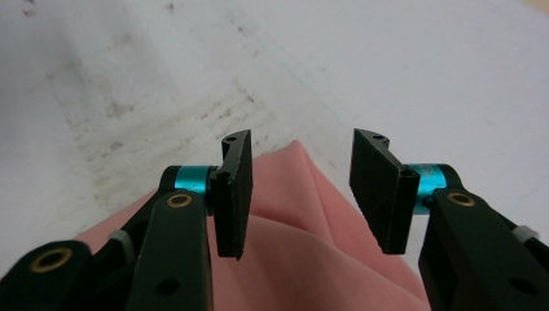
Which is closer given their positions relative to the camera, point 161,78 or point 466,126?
point 466,126

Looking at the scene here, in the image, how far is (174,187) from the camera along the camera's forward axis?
8.1 centimetres

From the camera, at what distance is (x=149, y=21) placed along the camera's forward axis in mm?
253

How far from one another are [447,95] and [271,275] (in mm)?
174

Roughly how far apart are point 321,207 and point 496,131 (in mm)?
131

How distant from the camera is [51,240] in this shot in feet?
0.567

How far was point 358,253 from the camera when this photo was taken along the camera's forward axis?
6.24 inches

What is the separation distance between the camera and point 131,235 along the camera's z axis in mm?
69

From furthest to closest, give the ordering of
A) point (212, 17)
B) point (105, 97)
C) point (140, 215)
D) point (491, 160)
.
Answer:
point (212, 17) > point (105, 97) > point (491, 160) > point (140, 215)

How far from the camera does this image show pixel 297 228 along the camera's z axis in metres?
0.165

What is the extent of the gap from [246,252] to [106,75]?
183mm

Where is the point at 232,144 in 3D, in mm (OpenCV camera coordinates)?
(-14, -4, 97)

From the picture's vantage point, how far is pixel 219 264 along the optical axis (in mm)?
160

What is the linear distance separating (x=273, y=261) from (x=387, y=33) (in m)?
0.199

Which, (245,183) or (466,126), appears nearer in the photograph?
(245,183)

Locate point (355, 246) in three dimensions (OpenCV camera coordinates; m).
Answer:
(0.046, 0.052, 0.160)

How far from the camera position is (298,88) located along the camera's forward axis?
0.212m

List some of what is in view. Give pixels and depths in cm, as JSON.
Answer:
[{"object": "pink cloth", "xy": [304, 214], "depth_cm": 16.9}]
